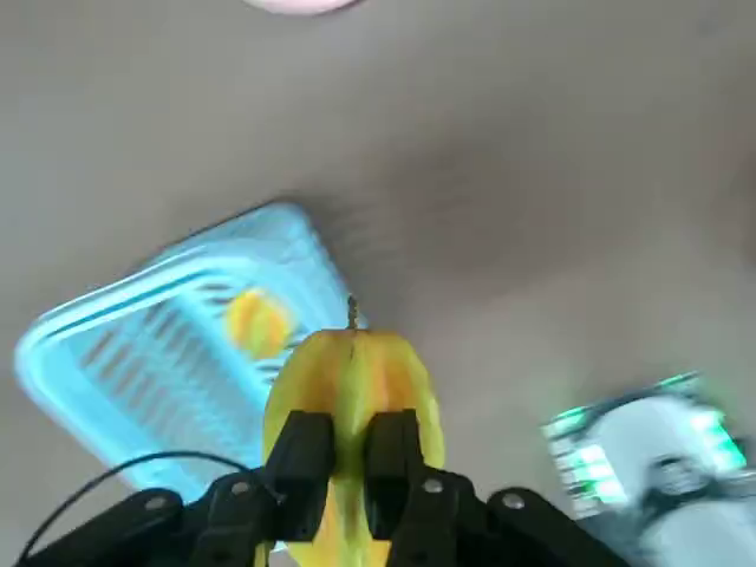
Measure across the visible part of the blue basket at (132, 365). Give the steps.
Physical size ≈ 27.7 cm
Edge pixels: (73, 432), (342, 285)
Size in pixels = √((342 - 73)² + (432 - 285)²) = 307 px
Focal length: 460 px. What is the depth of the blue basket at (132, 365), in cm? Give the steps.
Distance from the camera = focal length × physical size / size in pixels = 460 × 27.7 / 307 = 41.5 cm
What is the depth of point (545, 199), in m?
0.459
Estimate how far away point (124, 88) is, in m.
0.398
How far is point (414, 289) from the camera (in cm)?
51.7
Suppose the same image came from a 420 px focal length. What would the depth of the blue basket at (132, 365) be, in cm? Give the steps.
Distance from the camera = focal length × physical size / size in pixels = 420 × 27.7 / 307 = 37.9 cm
